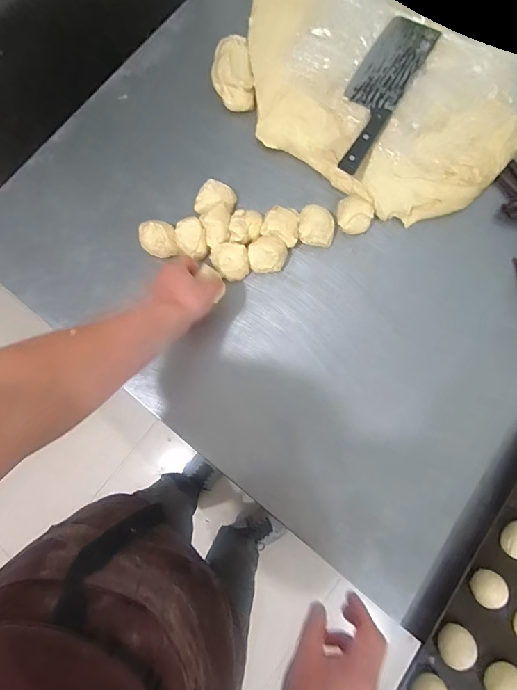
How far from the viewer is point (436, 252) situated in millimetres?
623

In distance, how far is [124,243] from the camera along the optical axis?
0.64m

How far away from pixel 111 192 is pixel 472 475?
712 mm

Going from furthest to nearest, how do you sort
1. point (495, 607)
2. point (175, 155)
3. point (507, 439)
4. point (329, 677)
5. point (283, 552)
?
point (283, 552), point (175, 155), point (507, 439), point (495, 607), point (329, 677)

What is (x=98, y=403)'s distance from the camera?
396 mm

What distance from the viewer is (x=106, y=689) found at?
27.6cm

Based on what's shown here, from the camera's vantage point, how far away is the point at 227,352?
61.7cm

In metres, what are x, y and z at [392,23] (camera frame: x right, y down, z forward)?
(0.215, -0.518, 0.628)

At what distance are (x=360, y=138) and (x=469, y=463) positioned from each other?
49.8 centimetres

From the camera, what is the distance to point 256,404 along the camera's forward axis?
2.040 feet

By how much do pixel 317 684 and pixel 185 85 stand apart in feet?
2.84

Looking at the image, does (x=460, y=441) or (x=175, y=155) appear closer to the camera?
(x=460, y=441)

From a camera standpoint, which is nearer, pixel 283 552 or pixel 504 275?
pixel 504 275

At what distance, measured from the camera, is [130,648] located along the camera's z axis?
361 mm

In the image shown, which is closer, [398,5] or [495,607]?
[495,607]

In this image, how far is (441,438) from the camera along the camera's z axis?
22.19 inches

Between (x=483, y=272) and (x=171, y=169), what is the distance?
1.767 ft

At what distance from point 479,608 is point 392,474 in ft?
0.65

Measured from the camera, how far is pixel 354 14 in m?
0.62

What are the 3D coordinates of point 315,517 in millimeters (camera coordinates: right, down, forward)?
(83, 252, 570)

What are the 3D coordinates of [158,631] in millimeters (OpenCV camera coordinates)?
(-102, 289, 394)

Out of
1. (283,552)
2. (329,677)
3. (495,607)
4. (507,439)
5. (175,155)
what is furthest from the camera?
(283,552)

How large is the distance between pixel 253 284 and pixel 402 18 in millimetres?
494
